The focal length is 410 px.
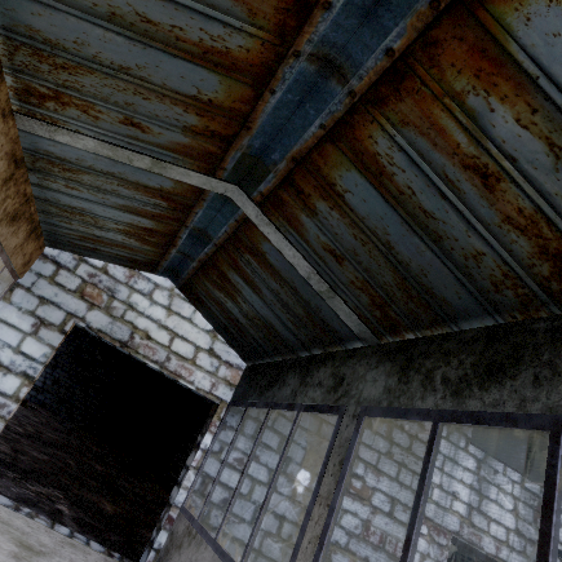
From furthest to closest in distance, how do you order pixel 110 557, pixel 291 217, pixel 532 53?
1. pixel 110 557
2. pixel 291 217
3. pixel 532 53

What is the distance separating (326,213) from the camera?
3030 mm

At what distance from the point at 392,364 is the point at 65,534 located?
14.9 ft

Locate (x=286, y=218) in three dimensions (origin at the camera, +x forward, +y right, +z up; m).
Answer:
(3.37, 0.02, 0.52)

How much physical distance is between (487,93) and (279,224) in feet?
6.12

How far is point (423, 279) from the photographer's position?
114 inches

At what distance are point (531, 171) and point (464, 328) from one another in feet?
4.14

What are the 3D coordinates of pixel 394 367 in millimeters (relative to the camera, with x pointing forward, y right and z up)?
(3348, 840, -645)

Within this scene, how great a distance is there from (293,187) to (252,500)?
15.8 ft

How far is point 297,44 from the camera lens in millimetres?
2098

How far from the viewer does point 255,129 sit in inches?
109

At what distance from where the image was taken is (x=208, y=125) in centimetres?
276

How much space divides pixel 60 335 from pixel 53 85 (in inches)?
151

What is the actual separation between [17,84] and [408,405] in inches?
135

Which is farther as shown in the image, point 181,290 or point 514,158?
point 181,290

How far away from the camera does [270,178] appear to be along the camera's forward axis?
315 cm

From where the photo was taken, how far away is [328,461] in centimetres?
341

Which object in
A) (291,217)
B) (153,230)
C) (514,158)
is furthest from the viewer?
(153,230)

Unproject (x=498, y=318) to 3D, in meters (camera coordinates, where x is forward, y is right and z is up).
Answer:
(2.72, 1.29, -0.21)

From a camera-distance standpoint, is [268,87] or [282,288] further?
[282,288]

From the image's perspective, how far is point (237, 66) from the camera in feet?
7.40

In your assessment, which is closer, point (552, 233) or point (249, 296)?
point (552, 233)

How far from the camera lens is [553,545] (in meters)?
1.90
